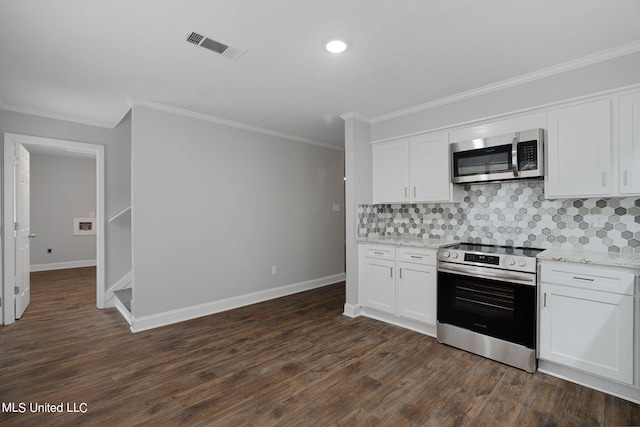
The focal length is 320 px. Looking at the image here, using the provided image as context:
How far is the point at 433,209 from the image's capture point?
385cm

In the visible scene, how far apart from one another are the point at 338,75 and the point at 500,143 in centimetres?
166

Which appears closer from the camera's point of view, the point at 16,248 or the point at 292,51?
the point at 292,51

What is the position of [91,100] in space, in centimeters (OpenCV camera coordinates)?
(-251, -124, 346)

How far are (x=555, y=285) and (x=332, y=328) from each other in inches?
83.3

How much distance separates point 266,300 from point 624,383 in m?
3.74

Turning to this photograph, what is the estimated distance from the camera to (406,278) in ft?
11.3

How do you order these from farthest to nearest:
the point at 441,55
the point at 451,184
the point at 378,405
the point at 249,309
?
the point at 249,309 → the point at 451,184 → the point at 441,55 → the point at 378,405

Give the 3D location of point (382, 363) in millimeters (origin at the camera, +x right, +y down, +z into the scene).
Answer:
(535, 1285, 2701)

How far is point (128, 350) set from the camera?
117 inches

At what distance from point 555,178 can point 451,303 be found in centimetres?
143

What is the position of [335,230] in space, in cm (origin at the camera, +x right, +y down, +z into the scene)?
(28, 31, 570)

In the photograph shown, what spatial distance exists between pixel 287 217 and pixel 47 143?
3199mm

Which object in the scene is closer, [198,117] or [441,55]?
[441,55]

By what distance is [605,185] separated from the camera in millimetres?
2467

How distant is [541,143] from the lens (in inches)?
109

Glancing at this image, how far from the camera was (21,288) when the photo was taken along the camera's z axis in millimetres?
3885

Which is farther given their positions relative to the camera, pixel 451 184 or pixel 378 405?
pixel 451 184

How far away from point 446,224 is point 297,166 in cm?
247

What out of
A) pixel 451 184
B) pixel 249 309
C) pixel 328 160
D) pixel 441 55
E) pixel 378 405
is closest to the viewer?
pixel 378 405

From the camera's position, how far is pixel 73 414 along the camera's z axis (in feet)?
6.69

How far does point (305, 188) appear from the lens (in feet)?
17.1

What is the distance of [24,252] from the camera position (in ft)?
13.3
